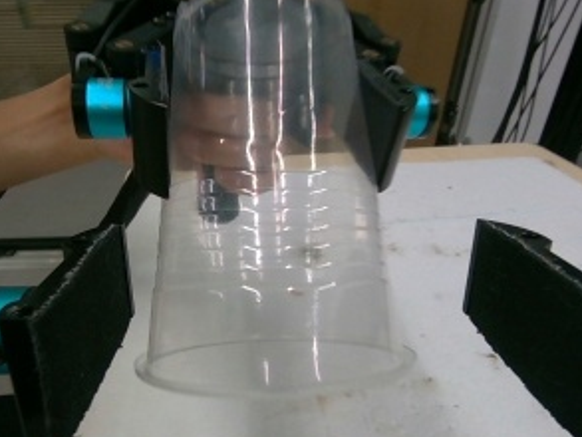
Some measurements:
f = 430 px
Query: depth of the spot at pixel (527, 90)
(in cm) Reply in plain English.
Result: Seen from the camera, the spot at pixel (527, 90) lies at a depth of 117.8 cm.
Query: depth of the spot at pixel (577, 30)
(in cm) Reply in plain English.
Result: Seen from the camera, the spot at pixel (577, 30) lies at a depth of 123.7 cm.
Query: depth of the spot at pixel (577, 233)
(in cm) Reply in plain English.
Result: Seen from the camera, the spot at pixel (577, 233) lies at a depth of 42.5 cm.
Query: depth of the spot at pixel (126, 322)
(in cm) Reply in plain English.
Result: Seen from the camera, the spot at pixel (126, 322) lies at a depth of 9.4 cm.
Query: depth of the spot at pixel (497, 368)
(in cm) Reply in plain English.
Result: Seen from the camera, the spot at pixel (497, 368) lies at a depth of 28.2 cm.
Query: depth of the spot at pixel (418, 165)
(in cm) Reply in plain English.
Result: Seen from the camera, the spot at pixel (418, 165) lies at a depth of 54.7 cm.
